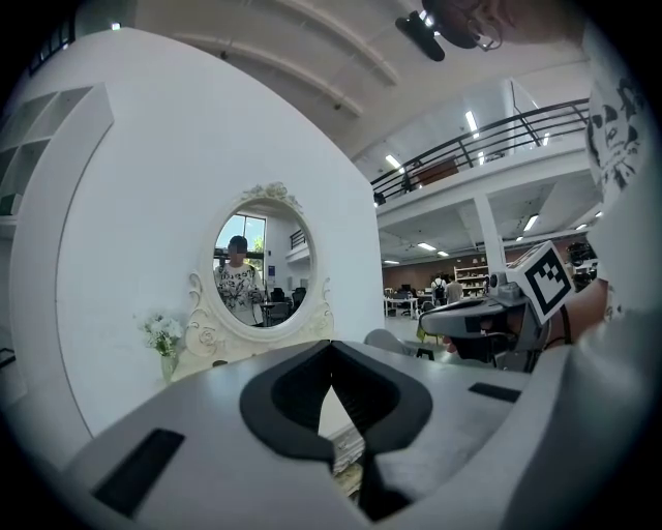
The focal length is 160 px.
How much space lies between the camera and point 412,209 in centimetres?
284.9

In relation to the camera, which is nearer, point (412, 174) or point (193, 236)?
point (193, 236)

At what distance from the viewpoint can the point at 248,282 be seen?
0.60 metres

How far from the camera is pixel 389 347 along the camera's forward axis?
1002 mm

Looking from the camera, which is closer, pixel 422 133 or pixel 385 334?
pixel 385 334

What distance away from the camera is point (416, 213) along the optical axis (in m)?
2.79

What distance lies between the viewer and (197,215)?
474mm

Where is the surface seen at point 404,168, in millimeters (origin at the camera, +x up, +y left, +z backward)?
(2265, -1743, -3137)

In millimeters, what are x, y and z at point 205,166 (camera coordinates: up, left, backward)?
(418, 532, -493)

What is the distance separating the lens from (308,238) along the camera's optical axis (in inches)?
31.25

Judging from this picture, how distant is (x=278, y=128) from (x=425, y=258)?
7.03 meters

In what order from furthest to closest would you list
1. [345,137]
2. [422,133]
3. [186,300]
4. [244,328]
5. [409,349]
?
[345,137] → [422,133] → [409,349] → [244,328] → [186,300]

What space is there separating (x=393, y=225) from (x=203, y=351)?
3753 millimetres

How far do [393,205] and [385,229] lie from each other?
0.70m

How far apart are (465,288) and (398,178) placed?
595.5cm

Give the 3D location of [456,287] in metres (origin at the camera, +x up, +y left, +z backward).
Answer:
(-0.671, -3.701, -3.853)

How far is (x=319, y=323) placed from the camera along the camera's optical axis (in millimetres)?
745

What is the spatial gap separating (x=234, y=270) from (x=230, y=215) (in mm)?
224

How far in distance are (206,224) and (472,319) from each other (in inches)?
29.78

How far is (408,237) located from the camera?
14.808 feet

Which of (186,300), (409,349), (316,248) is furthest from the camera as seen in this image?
(409,349)

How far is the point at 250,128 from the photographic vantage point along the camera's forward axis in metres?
0.63

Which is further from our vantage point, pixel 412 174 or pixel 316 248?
pixel 412 174
